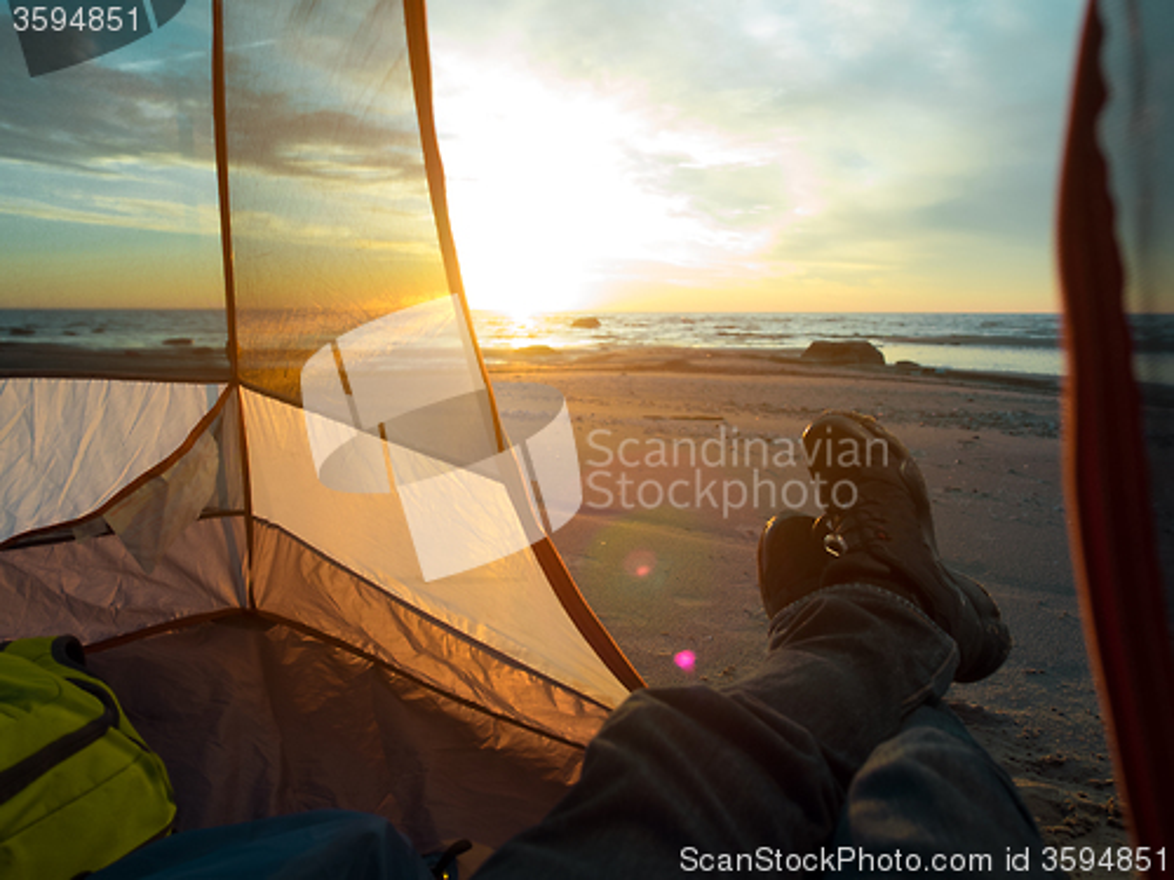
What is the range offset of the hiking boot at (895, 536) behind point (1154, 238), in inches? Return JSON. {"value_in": 14}
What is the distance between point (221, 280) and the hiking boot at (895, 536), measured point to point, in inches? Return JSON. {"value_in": 27}
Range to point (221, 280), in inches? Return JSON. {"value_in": 30}
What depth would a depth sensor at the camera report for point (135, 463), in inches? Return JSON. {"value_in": 30}
